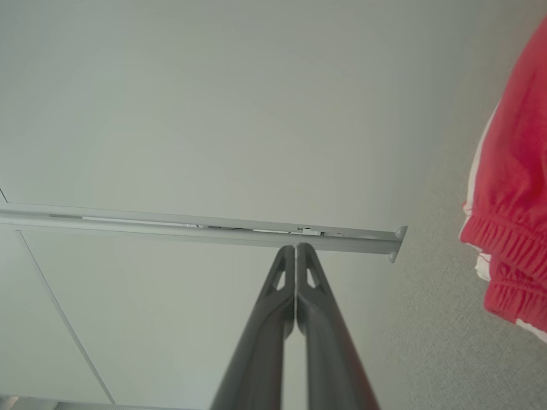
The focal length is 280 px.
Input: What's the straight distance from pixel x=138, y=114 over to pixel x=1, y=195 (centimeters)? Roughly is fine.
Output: around 52 cm
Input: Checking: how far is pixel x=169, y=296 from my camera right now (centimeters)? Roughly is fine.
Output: around 94 cm
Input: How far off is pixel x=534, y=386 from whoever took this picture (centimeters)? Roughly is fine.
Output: around 15 cm
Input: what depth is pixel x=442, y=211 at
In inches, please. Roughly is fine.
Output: around 11 in
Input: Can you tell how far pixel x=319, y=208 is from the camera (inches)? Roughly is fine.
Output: around 29 in
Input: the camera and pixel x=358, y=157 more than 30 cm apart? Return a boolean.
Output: true
